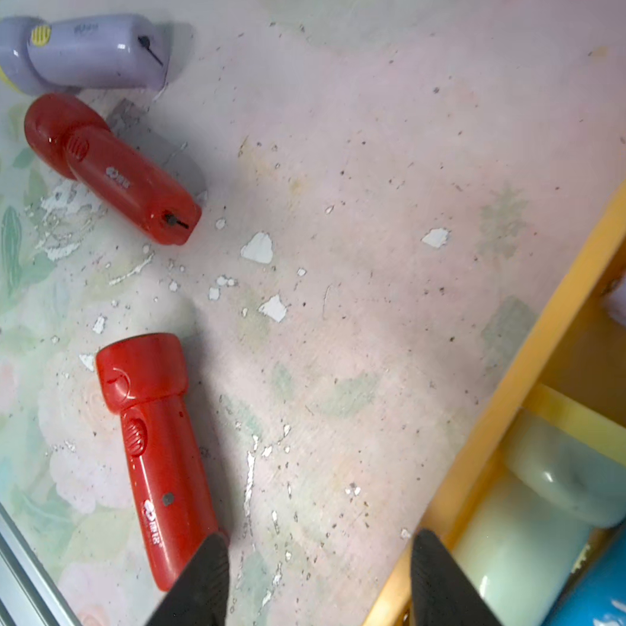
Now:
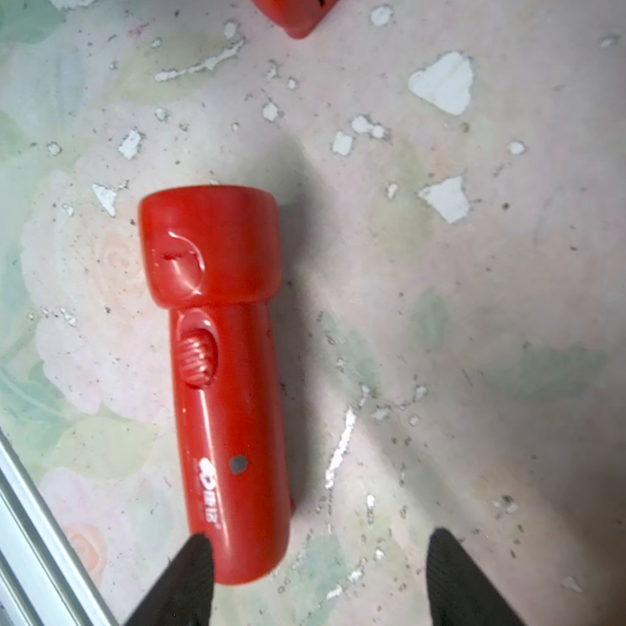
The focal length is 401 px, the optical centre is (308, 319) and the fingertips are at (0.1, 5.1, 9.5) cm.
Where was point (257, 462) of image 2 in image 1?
[181, 496]
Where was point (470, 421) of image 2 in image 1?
[319, 439]
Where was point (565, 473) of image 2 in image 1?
[379, 456]
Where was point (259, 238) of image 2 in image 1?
[164, 358]
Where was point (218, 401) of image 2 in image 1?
[150, 460]
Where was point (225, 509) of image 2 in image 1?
[162, 531]
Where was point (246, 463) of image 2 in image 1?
[172, 497]
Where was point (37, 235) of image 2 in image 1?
[47, 397]
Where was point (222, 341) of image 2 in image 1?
[149, 422]
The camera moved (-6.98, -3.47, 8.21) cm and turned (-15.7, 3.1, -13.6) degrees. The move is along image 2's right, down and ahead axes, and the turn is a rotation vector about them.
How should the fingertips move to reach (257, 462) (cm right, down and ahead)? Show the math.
Same point in image 1: (181, 496)
Lens distortion: small
With the camera's turn undone = (181, 496) rotated by (15.7, -3.1, 13.6) degrees = (142, 345)
Disparity in y = 345 - 462 = -117 px
Pixels from centre = 345 - 319 = 26 px
Depth = (focal length × move down - pixels from centre × move ahead) / disparity = (401 × (-3.47) - 26 × 8.21) / (-117) = (-1391.47 - 213.46) / (-117) = -1604.93 / (-117) = 13.7 cm
Right of the camera ≈ -1.7 cm
Down from the camera ≈ 4.5 cm
Offset = (right, down, depth) - fingertips = (-1.7, 4.5, 13.7) - (0.1, 5.1, 9.5) = (-1.8, -0.6, 4.2) cm
Between the fingers? no
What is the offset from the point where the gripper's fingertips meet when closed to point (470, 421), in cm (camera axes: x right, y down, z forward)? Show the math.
Same point in image 1: (319, 439)
Lens distortion: small
With the camera's turn undone = (319, 439) rotated by (15.7, -3.1, 13.6) degrees = (283, 324)
Disparity in x = 283 - 470 = -187 px
Pixels from centre = 283 - 308 = -25 px
Depth = (focal length × move right - pixels from centre × move ahead) / disparity = (401 × (-6.98) - (-25) × 8.21) / (-187) = (-2798.98 - (-205.25)) / (-187) = -2593.73 / (-187) = 13.9 cm
Right of the camera ≈ 5.6 cm
Down from the camera ≈ 3.3 cm
Offset = (right, down, depth) - fingertips = (5.6, 3.3, 13.9) - (0.1, 5.1, 9.5) = (5.5, -1.8, 4.4) cm
Between the fingers? no
